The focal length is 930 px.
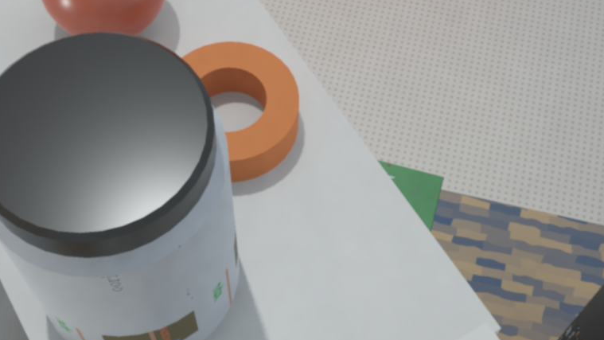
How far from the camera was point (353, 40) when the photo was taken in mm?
2052

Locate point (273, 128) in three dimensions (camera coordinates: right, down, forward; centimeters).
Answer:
(-1.2, -1.7, 38.4)

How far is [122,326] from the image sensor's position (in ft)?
1.013

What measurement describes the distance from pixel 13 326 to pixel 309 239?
1.675ft

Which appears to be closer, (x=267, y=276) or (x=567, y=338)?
(x=267, y=276)

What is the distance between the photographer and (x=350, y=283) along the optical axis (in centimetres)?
37.3

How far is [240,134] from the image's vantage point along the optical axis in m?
0.382

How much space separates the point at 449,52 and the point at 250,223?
171.5 cm

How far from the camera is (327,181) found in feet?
1.294

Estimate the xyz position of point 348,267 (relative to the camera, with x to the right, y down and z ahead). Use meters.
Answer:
(0.019, 0.039, 0.376)

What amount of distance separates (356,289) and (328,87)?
1.636 metres

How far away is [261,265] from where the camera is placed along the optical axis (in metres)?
0.376

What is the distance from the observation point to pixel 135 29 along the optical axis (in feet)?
1.321

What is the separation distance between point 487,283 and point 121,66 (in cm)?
71.5

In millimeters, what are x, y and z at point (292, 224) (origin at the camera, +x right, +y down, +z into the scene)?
(-4, 22, 385)

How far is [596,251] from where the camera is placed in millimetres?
958

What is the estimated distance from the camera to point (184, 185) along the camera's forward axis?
0.862 ft

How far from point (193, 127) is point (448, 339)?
0.149 meters

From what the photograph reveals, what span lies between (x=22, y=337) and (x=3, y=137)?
61.7 cm
